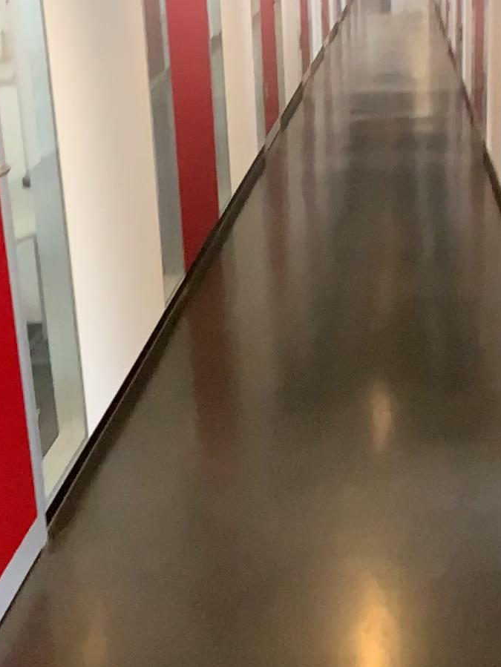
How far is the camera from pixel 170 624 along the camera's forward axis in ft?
9.24

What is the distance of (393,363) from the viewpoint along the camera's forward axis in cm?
438

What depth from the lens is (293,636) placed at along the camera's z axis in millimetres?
2750

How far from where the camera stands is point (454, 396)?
4.06 meters

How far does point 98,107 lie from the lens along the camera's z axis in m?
3.86

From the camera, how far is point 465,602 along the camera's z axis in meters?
2.84

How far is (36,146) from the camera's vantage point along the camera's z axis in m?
3.25

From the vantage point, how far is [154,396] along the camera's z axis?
4.16m

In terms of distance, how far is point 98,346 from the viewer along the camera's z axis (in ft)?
12.6
